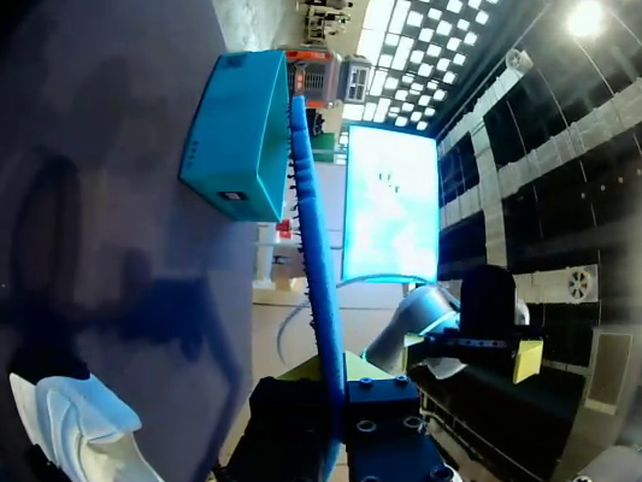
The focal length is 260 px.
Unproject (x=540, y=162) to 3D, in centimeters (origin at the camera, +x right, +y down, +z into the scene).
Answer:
(428.9, -167.0, 347.8)

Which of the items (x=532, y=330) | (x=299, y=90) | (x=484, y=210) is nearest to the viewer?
(x=532, y=330)

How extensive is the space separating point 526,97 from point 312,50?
191.33 inches

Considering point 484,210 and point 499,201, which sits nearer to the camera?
point 499,201

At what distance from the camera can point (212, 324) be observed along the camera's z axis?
562mm

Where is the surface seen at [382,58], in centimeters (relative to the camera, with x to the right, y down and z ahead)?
(148.3, -478.2, 524.5)

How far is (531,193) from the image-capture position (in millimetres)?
3753

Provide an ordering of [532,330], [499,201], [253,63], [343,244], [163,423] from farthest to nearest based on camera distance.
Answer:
[499,201] > [343,244] > [253,63] > [163,423] > [532,330]

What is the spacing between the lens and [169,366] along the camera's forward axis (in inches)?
13.15

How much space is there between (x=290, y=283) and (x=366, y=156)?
3.505 feet

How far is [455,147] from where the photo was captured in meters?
6.126

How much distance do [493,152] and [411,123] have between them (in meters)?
3.092

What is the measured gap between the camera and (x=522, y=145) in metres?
3.911

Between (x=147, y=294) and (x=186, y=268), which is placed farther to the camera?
(x=186, y=268)

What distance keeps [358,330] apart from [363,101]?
267.9cm

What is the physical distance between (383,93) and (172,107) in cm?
745.3

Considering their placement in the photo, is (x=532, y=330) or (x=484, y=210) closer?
(x=532, y=330)

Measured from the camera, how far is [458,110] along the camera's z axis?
19.592 ft

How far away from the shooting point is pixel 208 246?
1.761 feet

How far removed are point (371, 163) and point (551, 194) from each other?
170.65 inches

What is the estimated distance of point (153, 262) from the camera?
0.317 meters

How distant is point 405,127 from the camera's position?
724.6 centimetres

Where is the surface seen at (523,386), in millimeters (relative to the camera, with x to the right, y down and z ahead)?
(3823, 2732, 3095)
